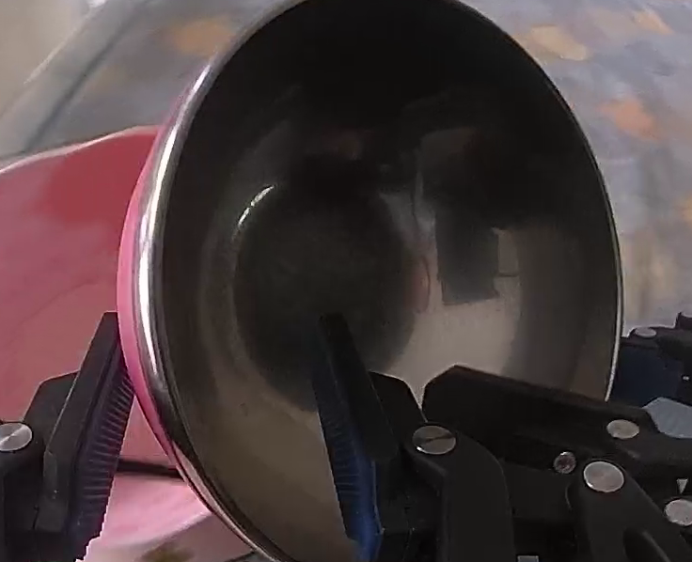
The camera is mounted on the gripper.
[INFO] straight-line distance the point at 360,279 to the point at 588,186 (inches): 2.6
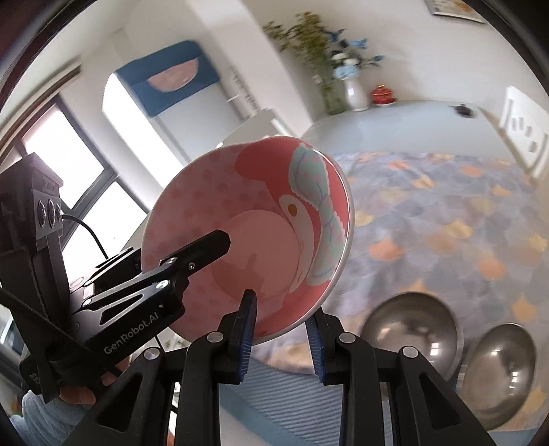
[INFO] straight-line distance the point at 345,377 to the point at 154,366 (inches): 2.8
